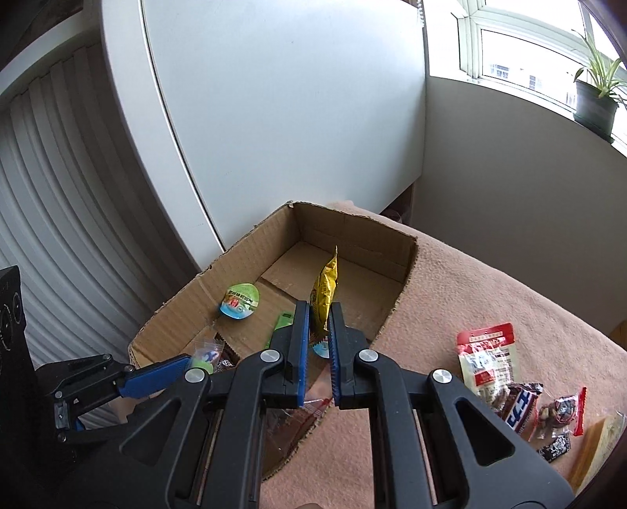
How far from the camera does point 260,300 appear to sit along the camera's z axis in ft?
0.839

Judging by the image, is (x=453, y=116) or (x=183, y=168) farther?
(x=453, y=116)

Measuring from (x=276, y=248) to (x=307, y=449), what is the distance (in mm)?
220

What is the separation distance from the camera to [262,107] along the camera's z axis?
0.236 metres

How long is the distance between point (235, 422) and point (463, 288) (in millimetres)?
261

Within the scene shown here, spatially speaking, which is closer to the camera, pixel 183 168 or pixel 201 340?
pixel 183 168

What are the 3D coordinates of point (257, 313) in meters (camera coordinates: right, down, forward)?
(-0.060, 0.070, 0.243)

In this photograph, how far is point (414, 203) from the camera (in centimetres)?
74.5

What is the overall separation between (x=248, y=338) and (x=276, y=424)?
0.343 feet

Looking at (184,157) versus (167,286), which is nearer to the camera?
(184,157)

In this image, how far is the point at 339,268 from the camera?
0.901 ft

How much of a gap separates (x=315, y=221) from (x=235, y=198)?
0.098 metres

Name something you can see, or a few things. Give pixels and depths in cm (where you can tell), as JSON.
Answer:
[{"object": "clear packet", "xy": [208, 354]}, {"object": "box", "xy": [353, 223], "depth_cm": 25.2}, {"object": "red-ended wrapped sweet", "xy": [560, 411]}, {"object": "jelly cup", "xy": [239, 302], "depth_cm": 23.2}, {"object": "red-and-white packet", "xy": [488, 360], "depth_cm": 15.4}, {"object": "yellow snack packet", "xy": [325, 290], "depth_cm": 11.7}]

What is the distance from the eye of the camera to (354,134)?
14.65 inches

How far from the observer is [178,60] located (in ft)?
0.468

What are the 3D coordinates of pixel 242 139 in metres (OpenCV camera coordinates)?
(-0.079, -0.119, 0.237)

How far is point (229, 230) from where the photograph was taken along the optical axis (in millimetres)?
278

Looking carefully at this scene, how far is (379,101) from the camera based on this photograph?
380mm
